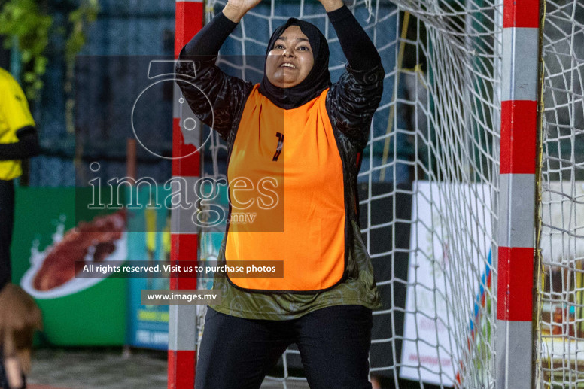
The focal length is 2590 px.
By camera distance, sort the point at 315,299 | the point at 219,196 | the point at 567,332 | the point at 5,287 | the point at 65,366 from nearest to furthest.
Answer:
the point at 5,287
the point at 315,299
the point at 567,332
the point at 219,196
the point at 65,366

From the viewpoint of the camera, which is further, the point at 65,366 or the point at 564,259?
the point at 65,366

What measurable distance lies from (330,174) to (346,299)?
0.52m

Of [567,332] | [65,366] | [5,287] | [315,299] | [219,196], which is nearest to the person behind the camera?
[5,287]

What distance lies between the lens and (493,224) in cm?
1348

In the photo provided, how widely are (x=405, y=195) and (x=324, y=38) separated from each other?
7.99 m

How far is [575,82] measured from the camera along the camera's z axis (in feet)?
50.0

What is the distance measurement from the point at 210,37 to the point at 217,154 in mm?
9908

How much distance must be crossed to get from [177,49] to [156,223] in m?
8.64

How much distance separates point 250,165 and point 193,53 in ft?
1.73

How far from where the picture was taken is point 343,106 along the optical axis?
409 inches

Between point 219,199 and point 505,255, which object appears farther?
point 219,199

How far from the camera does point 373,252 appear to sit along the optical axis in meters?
18.7

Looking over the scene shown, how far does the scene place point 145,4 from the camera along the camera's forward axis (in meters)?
24.0

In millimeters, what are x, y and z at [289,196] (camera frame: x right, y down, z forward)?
(-11, 9, 10463)

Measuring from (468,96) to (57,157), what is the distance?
1110cm

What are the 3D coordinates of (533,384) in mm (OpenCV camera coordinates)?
(969, 763, 10455)

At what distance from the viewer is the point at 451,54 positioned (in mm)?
13859

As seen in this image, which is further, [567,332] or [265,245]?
[567,332]

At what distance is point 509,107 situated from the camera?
10350mm

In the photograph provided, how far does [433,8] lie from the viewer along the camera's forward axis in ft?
43.3

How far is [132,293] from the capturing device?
22.9m

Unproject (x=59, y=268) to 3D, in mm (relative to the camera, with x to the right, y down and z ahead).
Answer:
(-2042, 650, 22765)
